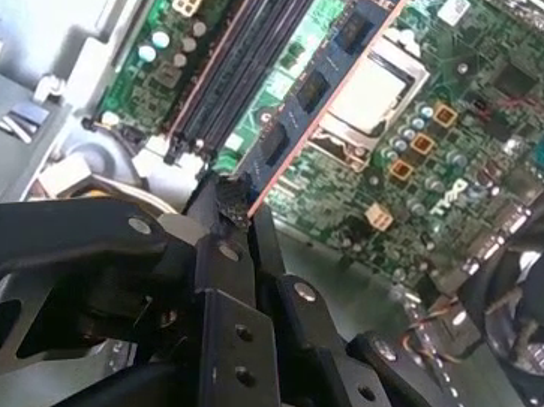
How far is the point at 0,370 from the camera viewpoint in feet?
0.288

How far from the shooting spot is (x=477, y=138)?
35.1cm

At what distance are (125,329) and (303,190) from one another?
0.252 meters

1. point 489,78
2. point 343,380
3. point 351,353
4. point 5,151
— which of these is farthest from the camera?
point 489,78

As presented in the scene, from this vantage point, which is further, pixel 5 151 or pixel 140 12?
pixel 140 12

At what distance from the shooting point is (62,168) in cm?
30.4

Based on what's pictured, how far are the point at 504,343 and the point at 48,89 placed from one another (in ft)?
0.852

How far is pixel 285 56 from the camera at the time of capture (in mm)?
317

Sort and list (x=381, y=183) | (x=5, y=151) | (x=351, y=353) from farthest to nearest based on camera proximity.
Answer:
(x=381, y=183)
(x=5, y=151)
(x=351, y=353)

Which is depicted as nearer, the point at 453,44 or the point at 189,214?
the point at 189,214

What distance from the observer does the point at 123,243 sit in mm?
103

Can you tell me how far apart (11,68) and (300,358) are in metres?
0.280

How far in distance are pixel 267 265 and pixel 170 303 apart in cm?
3.0

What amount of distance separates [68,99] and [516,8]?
22.0 centimetres

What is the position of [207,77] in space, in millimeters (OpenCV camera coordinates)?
(-34, -65, 307)

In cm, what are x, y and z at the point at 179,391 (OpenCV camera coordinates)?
(-1.3, 2.6, 8.1)

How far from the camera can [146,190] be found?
0.348m

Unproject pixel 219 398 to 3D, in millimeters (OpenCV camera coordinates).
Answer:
(-7, 25, 74)

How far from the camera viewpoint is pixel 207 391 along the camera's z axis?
0.244 ft

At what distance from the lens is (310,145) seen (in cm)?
34.0

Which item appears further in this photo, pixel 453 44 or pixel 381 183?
pixel 381 183

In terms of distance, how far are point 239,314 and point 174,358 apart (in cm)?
1.3

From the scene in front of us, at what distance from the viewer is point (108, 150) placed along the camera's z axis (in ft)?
1.113
